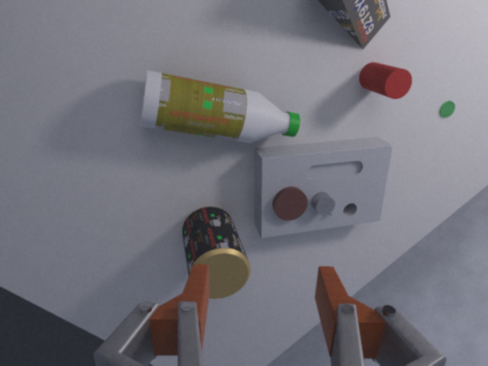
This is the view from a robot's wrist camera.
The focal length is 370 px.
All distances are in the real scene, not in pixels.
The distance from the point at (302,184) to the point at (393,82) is 16.7 cm.
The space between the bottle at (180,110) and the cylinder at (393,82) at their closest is 10.1 cm.
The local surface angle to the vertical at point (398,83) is 90 degrees.
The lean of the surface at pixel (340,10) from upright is 0 degrees.
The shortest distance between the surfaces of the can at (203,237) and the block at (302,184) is 3.3 cm.
